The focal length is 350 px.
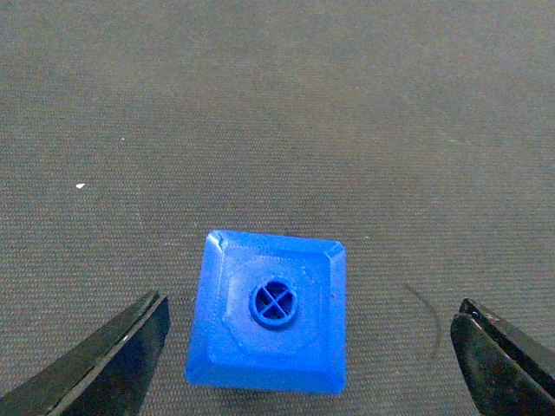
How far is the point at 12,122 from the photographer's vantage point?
7.70 inches

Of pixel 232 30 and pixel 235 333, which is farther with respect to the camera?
pixel 232 30

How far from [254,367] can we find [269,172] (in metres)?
0.12

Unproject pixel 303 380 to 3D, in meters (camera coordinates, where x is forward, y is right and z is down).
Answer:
(0.095, 0.005, 0.044)

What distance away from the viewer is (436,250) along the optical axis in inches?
7.55

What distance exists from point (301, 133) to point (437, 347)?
140mm

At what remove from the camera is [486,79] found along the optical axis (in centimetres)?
25.7

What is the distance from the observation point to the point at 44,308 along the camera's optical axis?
15.8 cm

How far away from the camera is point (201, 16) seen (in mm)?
249

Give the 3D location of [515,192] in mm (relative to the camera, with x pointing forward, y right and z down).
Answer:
(215, 142, -15)

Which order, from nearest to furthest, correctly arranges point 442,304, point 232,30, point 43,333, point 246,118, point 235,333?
point 235,333
point 43,333
point 442,304
point 246,118
point 232,30

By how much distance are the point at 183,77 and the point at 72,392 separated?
20.3cm

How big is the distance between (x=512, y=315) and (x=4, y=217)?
26.4 centimetres

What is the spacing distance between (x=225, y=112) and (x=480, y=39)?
21.6 centimetres

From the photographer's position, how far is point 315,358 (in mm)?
96

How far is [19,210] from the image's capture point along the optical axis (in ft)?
0.57

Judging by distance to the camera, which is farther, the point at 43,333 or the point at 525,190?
the point at 525,190

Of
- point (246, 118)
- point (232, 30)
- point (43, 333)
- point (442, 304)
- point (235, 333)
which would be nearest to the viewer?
point (235, 333)

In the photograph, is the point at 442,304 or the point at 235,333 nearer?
the point at 235,333

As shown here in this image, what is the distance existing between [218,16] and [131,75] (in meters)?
0.08

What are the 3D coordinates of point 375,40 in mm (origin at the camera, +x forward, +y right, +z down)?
(261, 67, -134)

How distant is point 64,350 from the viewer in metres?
0.15

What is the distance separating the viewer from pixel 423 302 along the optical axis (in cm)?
17.8
